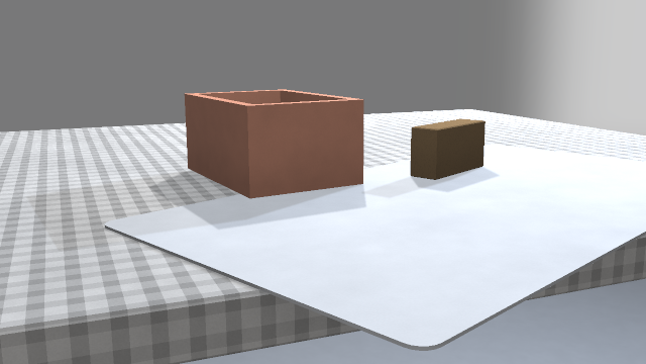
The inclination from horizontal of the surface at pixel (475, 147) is 90°.
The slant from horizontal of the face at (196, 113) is 90°.
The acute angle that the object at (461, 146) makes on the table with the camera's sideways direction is 48°.
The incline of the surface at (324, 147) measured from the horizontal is 90°.
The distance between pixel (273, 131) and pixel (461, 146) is 0.169 meters.
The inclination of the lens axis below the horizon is 12°.
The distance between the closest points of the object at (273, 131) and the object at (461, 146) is 0.048 meters.
